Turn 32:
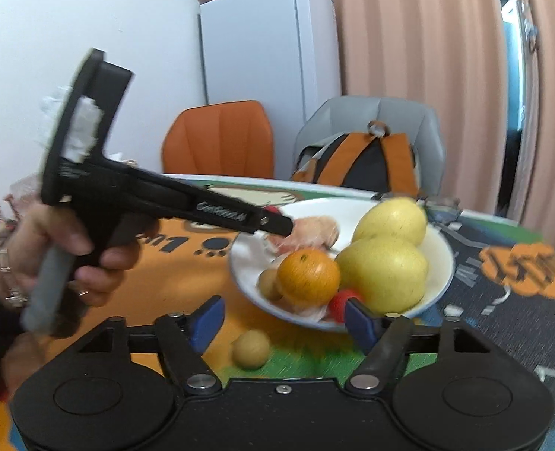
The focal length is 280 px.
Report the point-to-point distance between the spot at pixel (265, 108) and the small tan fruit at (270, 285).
The spot at pixel (265, 108) and the small tan fruit at (270, 285) sit about 103.3 cm from each other.
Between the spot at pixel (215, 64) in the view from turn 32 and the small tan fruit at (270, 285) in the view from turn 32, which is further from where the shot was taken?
Of the small tan fruit at (270, 285) in the view from turn 32 and the spot at pixel (215, 64) in the view from turn 32, the camera is farther from the spot at pixel (215, 64) in the view from turn 32.
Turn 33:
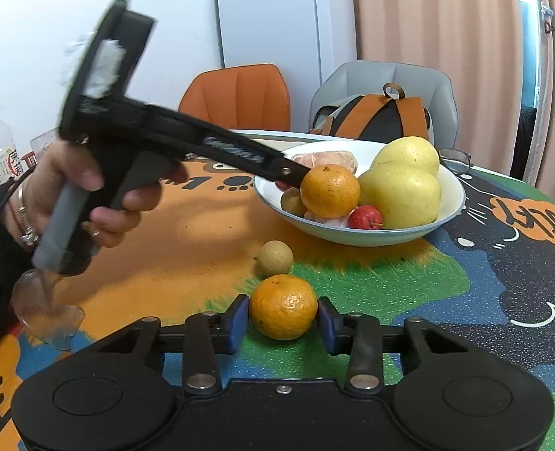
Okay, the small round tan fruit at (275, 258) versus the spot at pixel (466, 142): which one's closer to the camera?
Between the small round tan fruit at (275, 258) and the spot at pixel (466, 142), the one that comes first in depth is the small round tan fruit at (275, 258).
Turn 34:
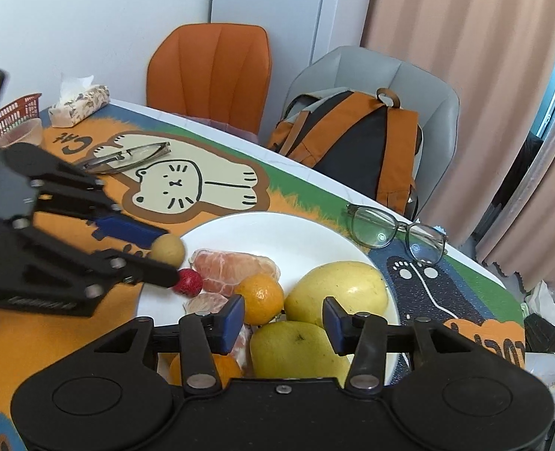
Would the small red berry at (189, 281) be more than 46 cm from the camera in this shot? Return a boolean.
False
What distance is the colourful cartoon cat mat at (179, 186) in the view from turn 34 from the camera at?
Along the camera's viewing axis, the colourful cartoon cat mat at (179, 186) in the view from turn 34 is 34.5 cm out.
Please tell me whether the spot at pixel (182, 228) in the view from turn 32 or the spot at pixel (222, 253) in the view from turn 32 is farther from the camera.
Of the spot at pixel (182, 228) in the view from turn 32 and the spot at pixel (222, 253) in the view from turn 32, the camera is farther from the spot at pixel (182, 228) in the view from turn 32.
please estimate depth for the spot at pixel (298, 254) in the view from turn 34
The spot at pixel (298, 254) in the view from turn 34 lies at roughly 25.8 cm from the camera.
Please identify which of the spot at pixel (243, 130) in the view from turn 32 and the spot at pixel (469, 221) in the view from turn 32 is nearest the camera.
Comparing how far the spot at pixel (243, 130) in the view from turn 32 and the spot at pixel (469, 221) in the view from turn 32 are from the camera, the nearer is the spot at pixel (469, 221) in the view from turn 32.
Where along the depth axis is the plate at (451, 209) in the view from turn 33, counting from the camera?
Measured from the camera, the plate at (451, 209) in the view from turn 33 is 19.7 cm away.
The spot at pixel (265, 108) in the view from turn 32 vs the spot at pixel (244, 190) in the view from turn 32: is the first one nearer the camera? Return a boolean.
False
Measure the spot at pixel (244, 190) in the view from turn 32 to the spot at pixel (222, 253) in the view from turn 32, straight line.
From the spot at pixel (244, 190) in the view from turn 32 to the spot at pixel (222, 253) in the view from turn 32 it is 21.1 cm.
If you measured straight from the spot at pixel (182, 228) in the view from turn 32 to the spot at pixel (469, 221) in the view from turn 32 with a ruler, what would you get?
From the spot at pixel (182, 228) in the view from turn 32 to the spot at pixel (469, 221) in the view from turn 32 it is 42.4 cm.
